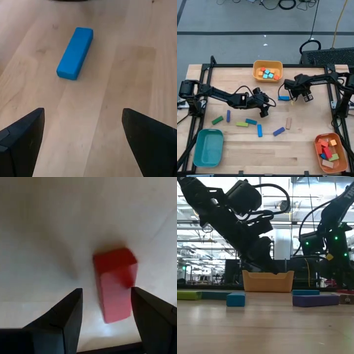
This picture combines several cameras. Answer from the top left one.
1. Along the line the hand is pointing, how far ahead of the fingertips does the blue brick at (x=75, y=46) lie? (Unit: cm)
That'd be 11.3 centimetres.
